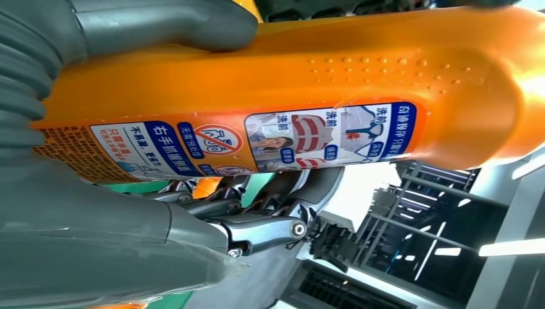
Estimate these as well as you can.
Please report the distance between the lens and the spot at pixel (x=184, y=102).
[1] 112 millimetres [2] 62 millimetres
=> [1]
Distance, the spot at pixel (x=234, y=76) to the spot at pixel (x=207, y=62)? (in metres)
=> 0.012 metres.
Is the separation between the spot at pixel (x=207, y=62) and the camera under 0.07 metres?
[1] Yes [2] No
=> [2]
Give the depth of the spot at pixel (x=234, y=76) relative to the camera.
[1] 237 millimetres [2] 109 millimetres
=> [2]
